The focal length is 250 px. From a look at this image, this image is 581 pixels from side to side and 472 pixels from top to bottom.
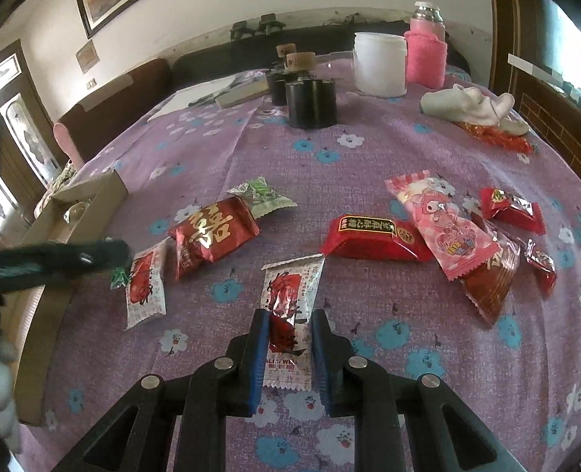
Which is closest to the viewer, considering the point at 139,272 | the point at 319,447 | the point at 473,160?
the point at 319,447

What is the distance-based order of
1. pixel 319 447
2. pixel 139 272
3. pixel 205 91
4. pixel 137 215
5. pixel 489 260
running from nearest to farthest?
pixel 319 447 < pixel 489 260 < pixel 139 272 < pixel 137 215 < pixel 205 91

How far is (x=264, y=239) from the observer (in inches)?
6.67

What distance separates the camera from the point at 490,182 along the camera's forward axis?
166 mm

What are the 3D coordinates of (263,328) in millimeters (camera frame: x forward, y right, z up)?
(101, -12, -40)

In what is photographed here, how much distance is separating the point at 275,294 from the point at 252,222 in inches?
1.98

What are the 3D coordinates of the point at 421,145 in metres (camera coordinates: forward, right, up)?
(0.210, 0.131, 0.093)

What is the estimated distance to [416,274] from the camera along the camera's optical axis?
13.2 centimetres

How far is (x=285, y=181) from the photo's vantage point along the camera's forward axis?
20.7 cm

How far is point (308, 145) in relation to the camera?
0.781 feet

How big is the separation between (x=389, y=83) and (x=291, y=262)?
333mm

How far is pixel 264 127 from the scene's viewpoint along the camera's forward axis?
0.922ft

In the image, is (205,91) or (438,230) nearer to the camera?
(438,230)

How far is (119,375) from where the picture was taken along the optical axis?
114 mm

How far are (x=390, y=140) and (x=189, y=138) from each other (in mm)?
266

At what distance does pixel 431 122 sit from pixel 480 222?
151 mm

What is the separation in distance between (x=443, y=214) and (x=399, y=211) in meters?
0.037

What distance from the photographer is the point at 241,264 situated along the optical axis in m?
0.158

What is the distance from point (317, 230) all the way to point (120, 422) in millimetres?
153

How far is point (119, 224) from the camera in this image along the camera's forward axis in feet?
0.712

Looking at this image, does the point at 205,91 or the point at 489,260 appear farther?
the point at 205,91

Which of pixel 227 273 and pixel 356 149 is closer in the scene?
pixel 227 273

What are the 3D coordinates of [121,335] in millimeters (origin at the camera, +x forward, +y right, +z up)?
(134, -122, -69)
